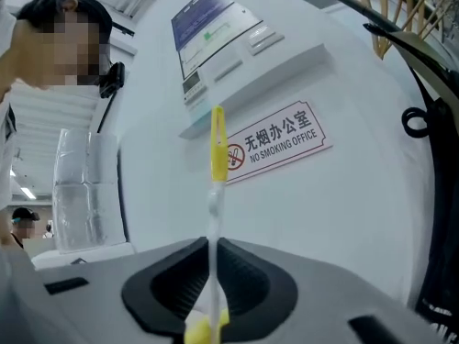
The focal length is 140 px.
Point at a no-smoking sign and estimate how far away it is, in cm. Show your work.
Pixel: (236, 157)
Edges: (236, 144), (236, 169)
Size in the image = 169 - 144 = 25 px
Physical size ≈ 6.1 cm
Distance from the camera = focal length × physical size / size in the image = 140 × 6.1 / 25 = 34.2 cm
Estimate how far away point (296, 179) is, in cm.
24.5
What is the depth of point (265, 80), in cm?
26.3
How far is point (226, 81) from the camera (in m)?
0.305
